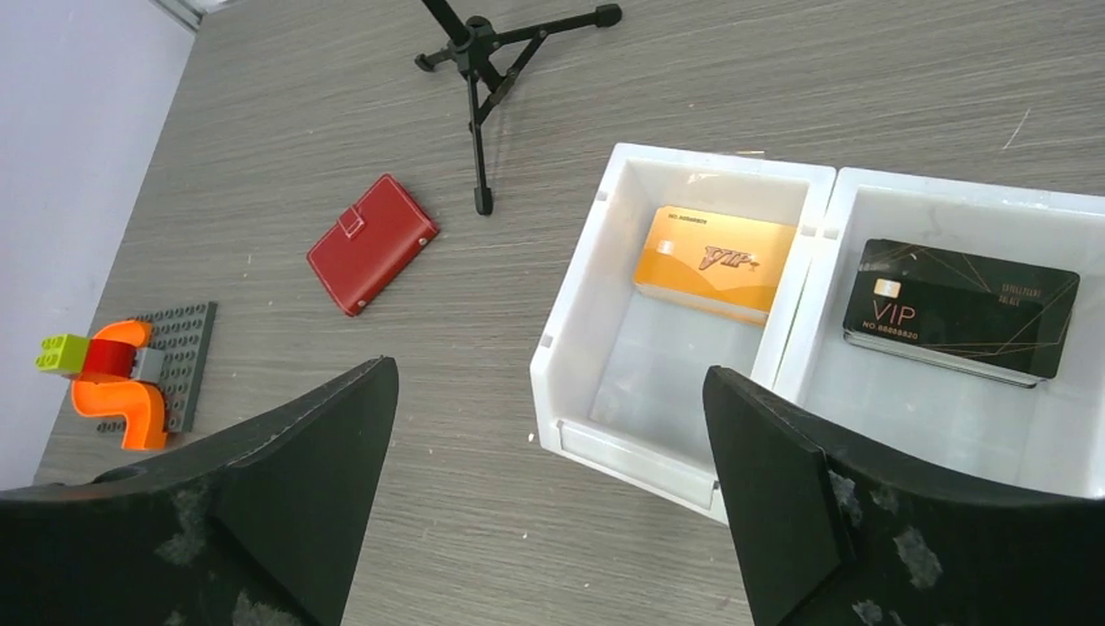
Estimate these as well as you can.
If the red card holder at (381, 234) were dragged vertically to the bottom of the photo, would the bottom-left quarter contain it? yes
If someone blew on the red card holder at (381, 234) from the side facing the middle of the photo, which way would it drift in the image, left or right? left
